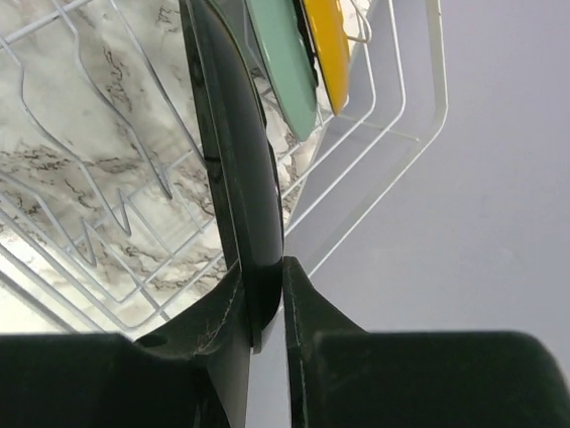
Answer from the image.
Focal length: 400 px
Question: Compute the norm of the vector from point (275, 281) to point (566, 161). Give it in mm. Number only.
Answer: 291

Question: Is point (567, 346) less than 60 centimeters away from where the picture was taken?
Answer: Yep.

